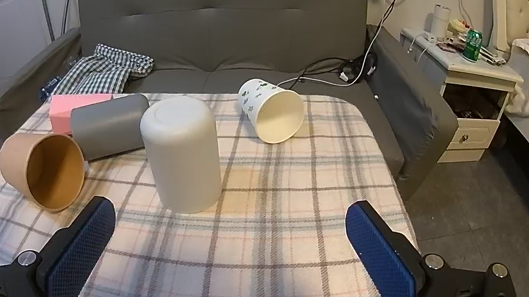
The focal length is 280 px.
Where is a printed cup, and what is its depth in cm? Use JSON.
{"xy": [270, 110], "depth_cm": 35.7}
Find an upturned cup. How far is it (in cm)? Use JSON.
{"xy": [183, 153], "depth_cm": 22.8}
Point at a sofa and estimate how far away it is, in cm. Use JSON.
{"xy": [223, 20], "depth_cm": 94.5}
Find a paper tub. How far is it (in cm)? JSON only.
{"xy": [41, 171], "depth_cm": 30.5}
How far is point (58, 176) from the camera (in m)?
0.302
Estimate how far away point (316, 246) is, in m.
0.230
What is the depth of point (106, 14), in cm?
97.8
